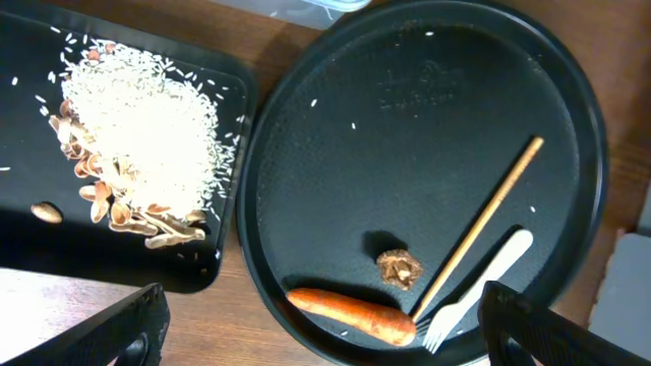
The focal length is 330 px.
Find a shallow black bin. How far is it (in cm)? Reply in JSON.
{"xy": [30, 219], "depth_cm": 27.1}
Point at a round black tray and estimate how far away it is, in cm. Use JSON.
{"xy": [570, 122], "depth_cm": 33.3}
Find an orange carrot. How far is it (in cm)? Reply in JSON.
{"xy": [351, 313], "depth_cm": 31.0}
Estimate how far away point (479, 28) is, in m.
0.296
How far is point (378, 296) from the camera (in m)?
0.335
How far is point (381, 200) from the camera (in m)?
0.317
